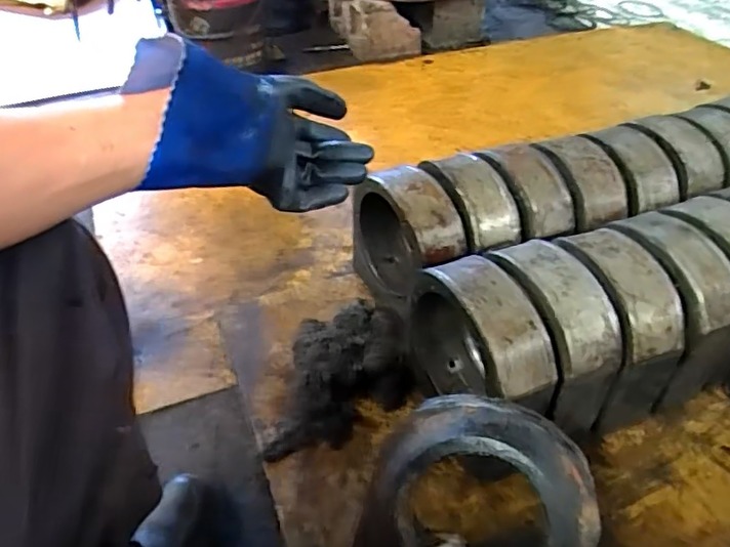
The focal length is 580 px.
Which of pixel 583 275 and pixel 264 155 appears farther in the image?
pixel 583 275

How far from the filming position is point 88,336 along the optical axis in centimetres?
40.1

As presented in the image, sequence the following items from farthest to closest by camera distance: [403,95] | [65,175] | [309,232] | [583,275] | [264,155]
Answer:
[403,95], [309,232], [583,275], [264,155], [65,175]

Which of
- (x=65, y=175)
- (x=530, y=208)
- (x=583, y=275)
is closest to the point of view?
(x=65, y=175)

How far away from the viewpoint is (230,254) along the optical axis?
3.824 ft

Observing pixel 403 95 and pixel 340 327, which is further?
pixel 403 95

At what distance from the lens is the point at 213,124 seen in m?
0.44

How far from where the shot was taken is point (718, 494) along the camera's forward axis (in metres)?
0.78

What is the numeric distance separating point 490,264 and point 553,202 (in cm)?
22.1

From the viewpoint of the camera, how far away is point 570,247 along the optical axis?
79.6 cm

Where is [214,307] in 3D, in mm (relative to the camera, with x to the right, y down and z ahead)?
(-269, 61, 1046)

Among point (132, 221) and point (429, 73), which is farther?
point (429, 73)

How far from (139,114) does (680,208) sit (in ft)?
2.53

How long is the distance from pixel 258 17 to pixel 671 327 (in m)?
1.37

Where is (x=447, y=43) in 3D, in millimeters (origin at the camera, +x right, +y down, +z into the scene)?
(274, -763, 1938)

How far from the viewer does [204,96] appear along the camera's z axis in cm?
42.9

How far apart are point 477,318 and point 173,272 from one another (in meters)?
0.67

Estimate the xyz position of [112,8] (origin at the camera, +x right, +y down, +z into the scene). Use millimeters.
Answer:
(-947, -993, 2190)

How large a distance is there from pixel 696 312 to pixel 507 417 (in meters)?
0.34

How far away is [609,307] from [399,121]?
974 millimetres

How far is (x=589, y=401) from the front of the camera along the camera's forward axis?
76.5cm

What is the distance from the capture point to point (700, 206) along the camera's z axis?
0.86 m

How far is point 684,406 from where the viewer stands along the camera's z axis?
881mm
